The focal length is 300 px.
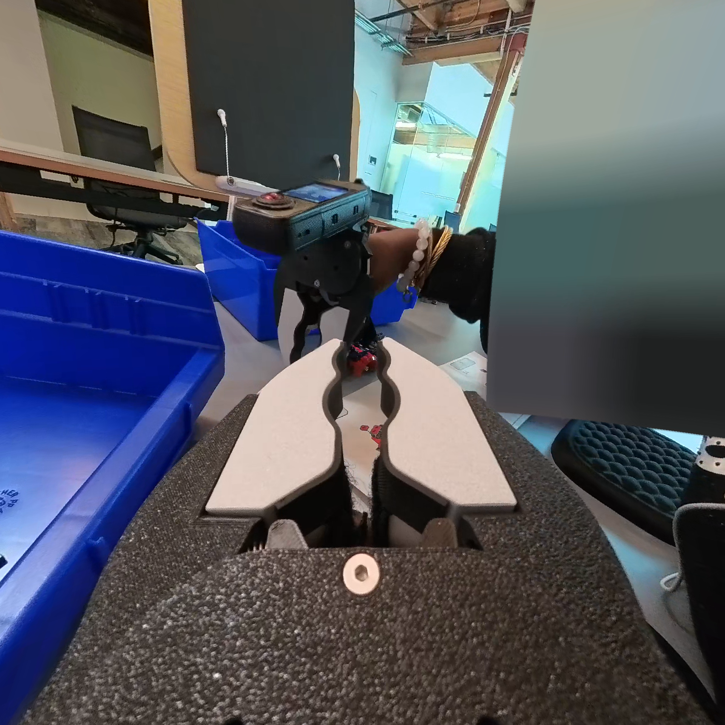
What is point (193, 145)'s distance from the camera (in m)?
0.429

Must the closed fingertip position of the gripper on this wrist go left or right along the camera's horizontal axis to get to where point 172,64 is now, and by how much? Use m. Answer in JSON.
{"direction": "left", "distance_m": 0.246}

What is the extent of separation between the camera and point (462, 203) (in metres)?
4.397

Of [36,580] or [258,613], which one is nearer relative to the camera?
[258,613]

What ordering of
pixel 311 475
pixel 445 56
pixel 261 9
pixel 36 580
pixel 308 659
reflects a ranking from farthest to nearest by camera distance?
1. pixel 445 56
2. pixel 261 9
3. pixel 36 580
4. pixel 311 475
5. pixel 308 659

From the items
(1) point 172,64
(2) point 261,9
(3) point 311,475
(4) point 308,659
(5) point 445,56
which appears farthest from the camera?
(5) point 445,56

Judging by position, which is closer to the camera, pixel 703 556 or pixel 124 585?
pixel 124 585

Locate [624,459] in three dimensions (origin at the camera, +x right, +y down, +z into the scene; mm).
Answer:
(245, 91, 284)

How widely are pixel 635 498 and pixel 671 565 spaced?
4.6 cm

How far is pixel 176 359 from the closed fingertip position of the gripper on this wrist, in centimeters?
15.4

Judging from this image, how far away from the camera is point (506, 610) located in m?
0.045

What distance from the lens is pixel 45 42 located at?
10.961ft

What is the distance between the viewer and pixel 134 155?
2250 mm

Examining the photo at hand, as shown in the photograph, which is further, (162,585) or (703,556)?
(703,556)

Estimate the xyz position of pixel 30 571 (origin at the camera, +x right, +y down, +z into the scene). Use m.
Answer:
(-0.104, 0.065, 0.095)

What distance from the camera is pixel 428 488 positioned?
0.067 meters

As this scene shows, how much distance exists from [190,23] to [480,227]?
0.471m

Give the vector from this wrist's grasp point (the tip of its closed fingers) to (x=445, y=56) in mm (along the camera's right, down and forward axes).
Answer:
(1115, -4107, 3946)

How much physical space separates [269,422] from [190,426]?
0.120m

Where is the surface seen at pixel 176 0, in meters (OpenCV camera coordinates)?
(-0.233, -0.453, 0.381)

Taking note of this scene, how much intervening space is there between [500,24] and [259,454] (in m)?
5.505

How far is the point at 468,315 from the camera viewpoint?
29.7 centimetres

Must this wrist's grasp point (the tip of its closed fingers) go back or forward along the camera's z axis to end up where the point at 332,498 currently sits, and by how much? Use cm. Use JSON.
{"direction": "back", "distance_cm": 7.1}

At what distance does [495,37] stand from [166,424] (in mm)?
5563

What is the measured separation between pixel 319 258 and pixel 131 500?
7.99 inches

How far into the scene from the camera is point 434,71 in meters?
4.394

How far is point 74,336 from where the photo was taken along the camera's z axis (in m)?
0.208
